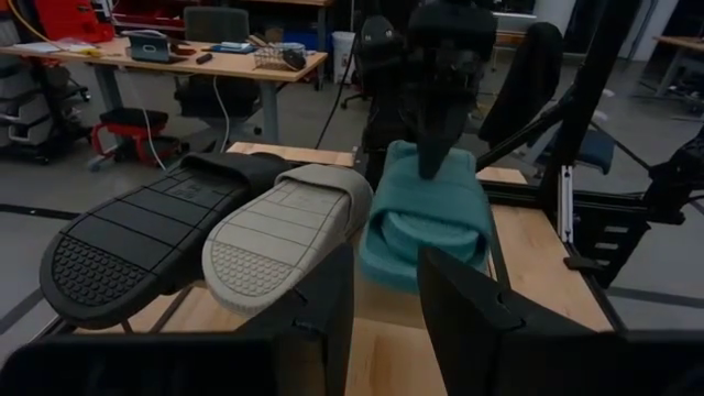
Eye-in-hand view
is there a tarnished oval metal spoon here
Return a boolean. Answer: false
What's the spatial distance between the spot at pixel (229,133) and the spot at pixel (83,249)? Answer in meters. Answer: 2.70
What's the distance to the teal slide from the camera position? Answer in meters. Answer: 0.28
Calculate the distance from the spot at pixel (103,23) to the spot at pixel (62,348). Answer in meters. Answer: 3.39
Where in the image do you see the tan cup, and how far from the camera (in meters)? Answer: not in frame
